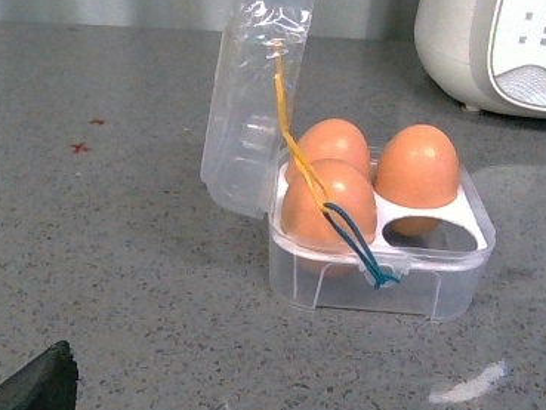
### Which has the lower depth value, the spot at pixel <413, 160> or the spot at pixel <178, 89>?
The spot at pixel <413, 160>.

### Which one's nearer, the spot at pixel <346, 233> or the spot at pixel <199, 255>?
The spot at pixel <346, 233>.

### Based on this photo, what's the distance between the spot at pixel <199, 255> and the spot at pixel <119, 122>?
18.8 cm.

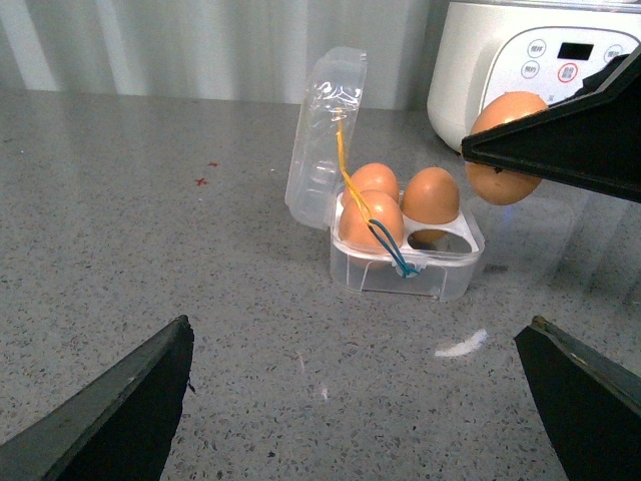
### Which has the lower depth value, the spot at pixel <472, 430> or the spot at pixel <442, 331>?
The spot at pixel <472, 430>.

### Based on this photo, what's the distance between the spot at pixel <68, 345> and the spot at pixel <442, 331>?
21.1 cm.

